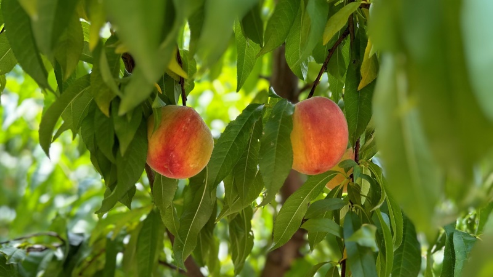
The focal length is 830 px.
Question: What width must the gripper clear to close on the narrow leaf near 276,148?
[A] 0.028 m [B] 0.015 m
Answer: A

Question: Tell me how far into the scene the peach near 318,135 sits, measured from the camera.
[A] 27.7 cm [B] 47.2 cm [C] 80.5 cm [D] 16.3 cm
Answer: C

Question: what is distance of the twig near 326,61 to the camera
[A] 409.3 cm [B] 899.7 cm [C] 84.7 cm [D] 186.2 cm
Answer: C

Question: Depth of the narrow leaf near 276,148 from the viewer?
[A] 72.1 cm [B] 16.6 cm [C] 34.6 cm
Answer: A

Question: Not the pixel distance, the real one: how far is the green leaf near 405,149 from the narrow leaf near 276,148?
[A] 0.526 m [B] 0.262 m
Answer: B

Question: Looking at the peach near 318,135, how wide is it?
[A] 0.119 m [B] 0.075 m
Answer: B

